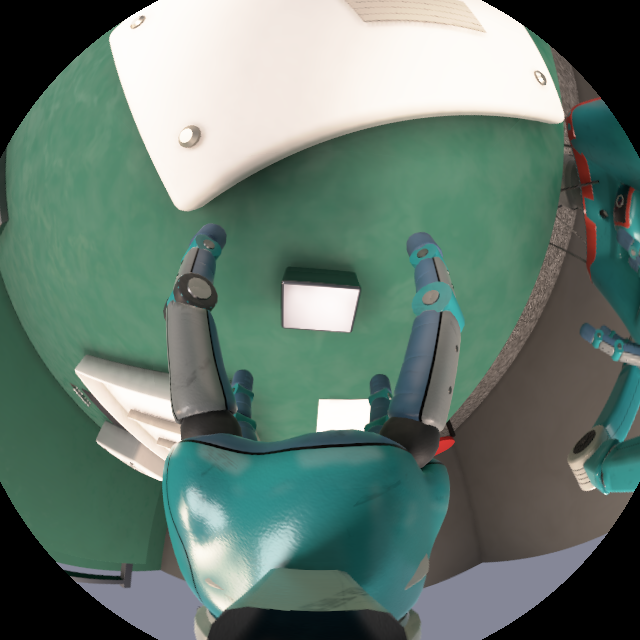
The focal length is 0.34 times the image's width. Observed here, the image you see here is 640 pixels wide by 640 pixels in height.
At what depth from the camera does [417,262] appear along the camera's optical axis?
79mm

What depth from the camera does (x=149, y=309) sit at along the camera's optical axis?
199mm

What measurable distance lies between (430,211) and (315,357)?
188mm

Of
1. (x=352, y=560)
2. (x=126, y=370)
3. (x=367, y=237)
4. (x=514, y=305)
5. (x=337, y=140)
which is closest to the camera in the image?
(x=352, y=560)

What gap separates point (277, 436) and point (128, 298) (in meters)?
0.342

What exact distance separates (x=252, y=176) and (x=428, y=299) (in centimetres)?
15.1

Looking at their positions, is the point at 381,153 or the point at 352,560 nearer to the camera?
the point at 352,560

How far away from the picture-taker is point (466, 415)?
1.901 metres

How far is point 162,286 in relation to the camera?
0.184 m

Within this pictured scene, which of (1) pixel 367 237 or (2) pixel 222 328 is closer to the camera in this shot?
(1) pixel 367 237

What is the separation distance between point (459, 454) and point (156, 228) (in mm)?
3099

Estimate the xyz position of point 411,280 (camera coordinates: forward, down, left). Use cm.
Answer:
(18.5, -3.6, -8.4)

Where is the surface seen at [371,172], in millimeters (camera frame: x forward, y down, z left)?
(132, -110, -38)

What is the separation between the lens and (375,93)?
7.3 cm

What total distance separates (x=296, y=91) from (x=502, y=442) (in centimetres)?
251.7

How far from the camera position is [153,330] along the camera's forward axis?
21.8 centimetres

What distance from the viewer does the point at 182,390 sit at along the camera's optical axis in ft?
0.134

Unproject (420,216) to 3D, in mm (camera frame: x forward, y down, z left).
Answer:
(150, -85, -83)

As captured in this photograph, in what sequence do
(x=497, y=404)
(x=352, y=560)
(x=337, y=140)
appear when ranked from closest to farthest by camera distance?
(x=352, y=560)
(x=337, y=140)
(x=497, y=404)

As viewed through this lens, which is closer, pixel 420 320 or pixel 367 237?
pixel 420 320

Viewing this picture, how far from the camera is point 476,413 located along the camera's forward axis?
1803 mm

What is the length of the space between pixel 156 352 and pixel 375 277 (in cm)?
29.6

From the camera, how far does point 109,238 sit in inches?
5.69
